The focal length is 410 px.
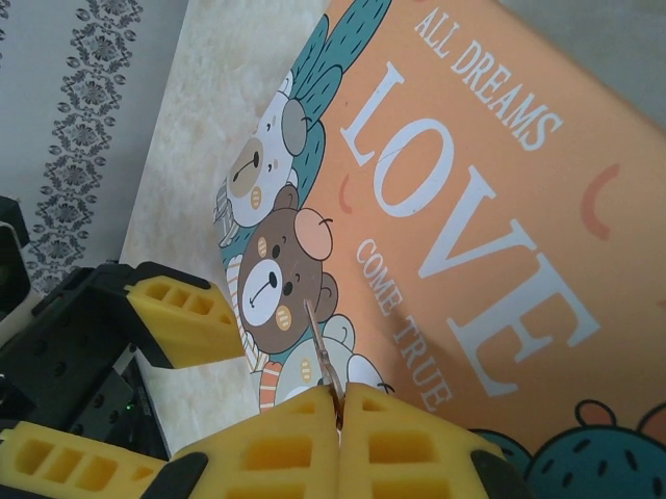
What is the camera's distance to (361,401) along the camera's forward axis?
82 millimetres

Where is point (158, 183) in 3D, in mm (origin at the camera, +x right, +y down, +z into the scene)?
(-213, -86, 497)

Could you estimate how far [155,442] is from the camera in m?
0.39

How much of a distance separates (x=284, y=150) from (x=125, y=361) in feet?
0.54

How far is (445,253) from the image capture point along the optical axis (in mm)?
89

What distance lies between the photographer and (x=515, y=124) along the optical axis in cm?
8.1

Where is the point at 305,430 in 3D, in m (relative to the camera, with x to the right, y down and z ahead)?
(-0.005, 0.031, 0.071)

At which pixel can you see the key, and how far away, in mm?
(321, 348), 111 mm

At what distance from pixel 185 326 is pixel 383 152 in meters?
0.14

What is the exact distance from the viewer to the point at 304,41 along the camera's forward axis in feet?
0.94

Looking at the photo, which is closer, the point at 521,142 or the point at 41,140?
the point at 521,142

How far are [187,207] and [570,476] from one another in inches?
15.86

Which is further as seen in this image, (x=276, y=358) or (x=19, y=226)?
(x=19, y=226)

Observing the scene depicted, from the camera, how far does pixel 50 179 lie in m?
0.57

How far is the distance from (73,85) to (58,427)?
0.52m

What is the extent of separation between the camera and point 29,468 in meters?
0.14

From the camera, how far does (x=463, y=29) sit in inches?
3.68

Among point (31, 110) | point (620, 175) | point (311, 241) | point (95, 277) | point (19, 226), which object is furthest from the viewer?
point (31, 110)
